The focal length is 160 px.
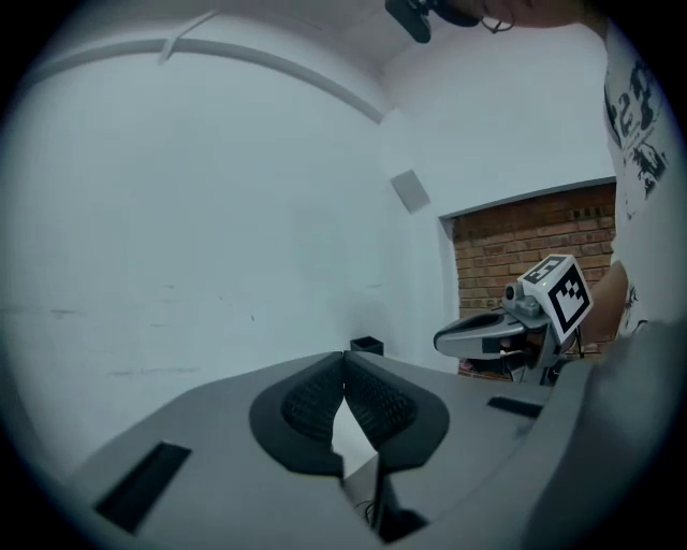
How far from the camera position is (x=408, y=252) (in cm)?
89.8

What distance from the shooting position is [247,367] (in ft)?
1.26

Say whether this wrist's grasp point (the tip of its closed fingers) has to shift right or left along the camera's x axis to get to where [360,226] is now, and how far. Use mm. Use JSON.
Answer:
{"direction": "right", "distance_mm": 65}

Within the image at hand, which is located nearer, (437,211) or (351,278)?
(351,278)

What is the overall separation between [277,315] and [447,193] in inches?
39.83

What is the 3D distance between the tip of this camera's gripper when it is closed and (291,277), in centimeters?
41.4

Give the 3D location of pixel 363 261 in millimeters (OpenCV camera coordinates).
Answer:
(85, -44, 676)

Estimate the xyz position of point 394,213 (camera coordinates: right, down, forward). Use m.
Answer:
(0.286, -0.329, 0.853)

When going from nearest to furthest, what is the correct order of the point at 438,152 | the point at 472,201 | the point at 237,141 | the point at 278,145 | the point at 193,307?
1. the point at 193,307
2. the point at 237,141
3. the point at 278,145
4. the point at 472,201
5. the point at 438,152

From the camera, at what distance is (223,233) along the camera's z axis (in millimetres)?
376

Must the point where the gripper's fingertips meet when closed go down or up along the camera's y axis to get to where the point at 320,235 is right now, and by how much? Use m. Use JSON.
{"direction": "up", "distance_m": 0.181}

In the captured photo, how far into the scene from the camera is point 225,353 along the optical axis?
355 millimetres

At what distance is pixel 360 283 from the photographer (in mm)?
655

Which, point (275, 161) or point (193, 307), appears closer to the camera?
point (193, 307)

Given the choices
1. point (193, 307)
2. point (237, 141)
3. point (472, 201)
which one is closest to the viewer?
point (193, 307)

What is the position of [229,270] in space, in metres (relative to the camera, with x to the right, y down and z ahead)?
(-0.305, -0.005, 0.382)

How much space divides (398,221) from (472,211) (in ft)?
1.43

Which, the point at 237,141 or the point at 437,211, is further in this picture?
the point at 437,211

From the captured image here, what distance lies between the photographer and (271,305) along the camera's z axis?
0.44 meters

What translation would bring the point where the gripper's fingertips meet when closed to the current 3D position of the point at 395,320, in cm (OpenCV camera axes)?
(25.7, 19.4, 67.0)

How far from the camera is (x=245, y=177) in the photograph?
0.41 meters

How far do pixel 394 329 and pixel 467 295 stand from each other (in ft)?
1.80

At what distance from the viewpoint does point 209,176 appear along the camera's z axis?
1.135ft

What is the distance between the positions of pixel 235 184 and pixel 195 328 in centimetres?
41.5

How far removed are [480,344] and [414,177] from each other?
909 mm

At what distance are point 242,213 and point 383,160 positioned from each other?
0.87m

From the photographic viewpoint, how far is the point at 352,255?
0.64 m
